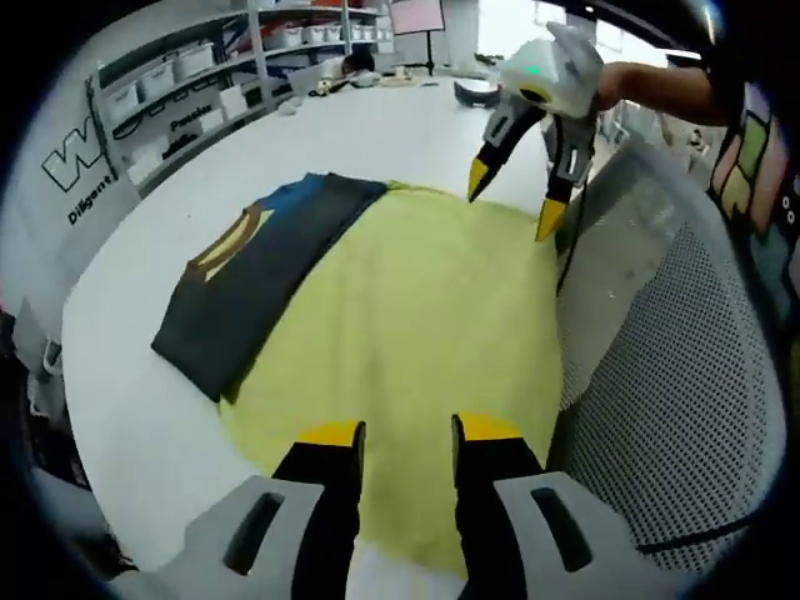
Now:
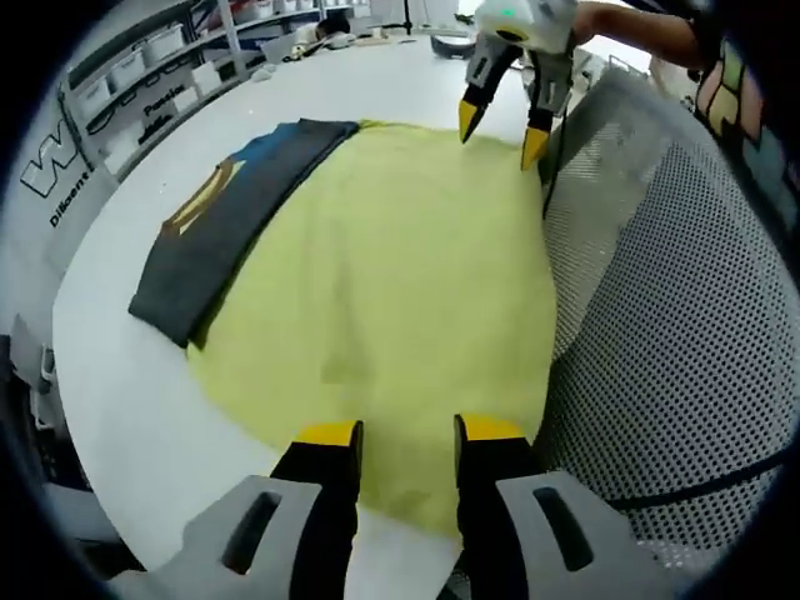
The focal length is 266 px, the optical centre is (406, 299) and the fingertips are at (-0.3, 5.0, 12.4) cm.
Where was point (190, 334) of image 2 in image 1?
[222, 389]
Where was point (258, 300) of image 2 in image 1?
[290, 364]
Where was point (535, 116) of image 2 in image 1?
[554, 186]
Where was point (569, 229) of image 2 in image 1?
[580, 306]
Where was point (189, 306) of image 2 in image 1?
[219, 360]
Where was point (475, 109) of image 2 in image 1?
[487, 169]
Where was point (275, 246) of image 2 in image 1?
[307, 312]
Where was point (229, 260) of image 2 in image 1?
[260, 318]
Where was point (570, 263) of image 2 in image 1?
[577, 339]
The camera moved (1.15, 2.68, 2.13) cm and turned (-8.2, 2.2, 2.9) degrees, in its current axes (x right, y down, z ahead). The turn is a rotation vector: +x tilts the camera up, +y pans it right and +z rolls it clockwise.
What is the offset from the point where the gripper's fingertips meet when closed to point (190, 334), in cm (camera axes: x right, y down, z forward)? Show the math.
Same point in image 1: (222, 389)
Lens distortion: too large to triangulate
Depth by eye ≈ 15.5 cm
Right of the camera ≈ -16.8 cm
Down from the camera ≈ 2.7 cm
Offset = (right, down, depth) - fingertips = (-16.8, 2.7, 15.5) - (-0.3, 5.0, 12.4) = (-16.5, -2.3, 3.1) cm
Is that point where the fingertips would close? no
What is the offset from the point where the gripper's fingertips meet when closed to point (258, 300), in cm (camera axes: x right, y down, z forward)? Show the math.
Same point in image 1: (290, 364)
Lens distortion: too large to triangulate
Depth by eye ≈ 17.3 cm
Right of the camera ≈ -10.8 cm
Down from the camera ≈ 0.1 cm
Offset = (right, down, depth) - fingertips = (-10.8, 0.1, 17.3) - (-0.3, 5.0, 12.4) = (-10.5, -4.9, 4.9) cm
Is that point where the fingertips would close? no
